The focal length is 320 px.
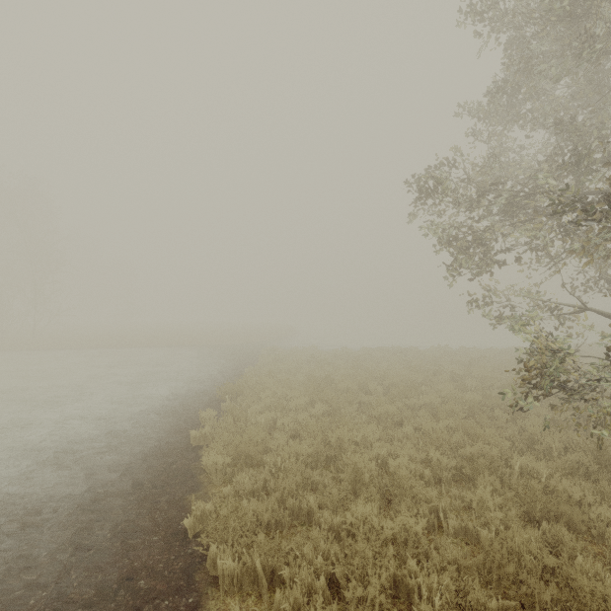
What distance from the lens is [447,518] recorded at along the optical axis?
470cm

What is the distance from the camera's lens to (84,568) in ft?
12.7

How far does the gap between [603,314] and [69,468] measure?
41.0ft

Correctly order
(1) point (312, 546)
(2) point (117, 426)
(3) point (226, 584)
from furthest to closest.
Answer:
(2) point (117, 426)
(1) point (312, 546)
(3) point (226, 584)

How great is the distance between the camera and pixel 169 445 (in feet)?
24.0

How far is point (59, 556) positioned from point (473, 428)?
7.06 metres

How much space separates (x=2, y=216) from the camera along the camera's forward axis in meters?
31.7

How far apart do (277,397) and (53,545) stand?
6421 mm

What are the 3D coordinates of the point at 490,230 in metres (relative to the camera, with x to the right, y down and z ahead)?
(4.66, -1.89, 8.02)

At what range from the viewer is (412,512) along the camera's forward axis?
4.33 metres

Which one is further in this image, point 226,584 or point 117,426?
point 117,426

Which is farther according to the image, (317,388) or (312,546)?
(317,388)

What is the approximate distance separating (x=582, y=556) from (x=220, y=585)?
4156 mm

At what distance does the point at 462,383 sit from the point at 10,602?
41.4 ft

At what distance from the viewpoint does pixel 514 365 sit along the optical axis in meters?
15.9

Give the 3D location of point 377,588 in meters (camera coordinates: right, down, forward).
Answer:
(0.67, 2.66, 3.00)

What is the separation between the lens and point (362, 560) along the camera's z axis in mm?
3455

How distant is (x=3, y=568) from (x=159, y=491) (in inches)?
78.4

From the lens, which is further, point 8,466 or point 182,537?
point 8,466

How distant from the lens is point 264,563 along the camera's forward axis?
3.57 meters

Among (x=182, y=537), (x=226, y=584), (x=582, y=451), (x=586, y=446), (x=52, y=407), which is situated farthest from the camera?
(x=52, y=407)

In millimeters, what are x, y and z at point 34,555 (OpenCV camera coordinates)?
(-3511, 3234, 4083)

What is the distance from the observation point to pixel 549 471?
5351mm
